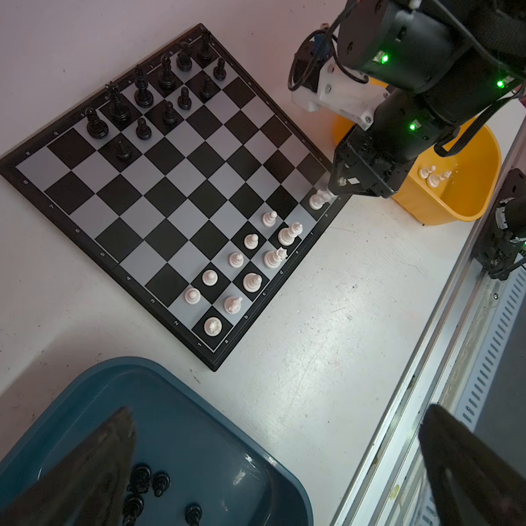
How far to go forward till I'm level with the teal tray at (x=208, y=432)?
Approx. 13.6 cm.
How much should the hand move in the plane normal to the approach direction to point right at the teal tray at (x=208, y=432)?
Left 6.6 cm; down 19.9 cm.
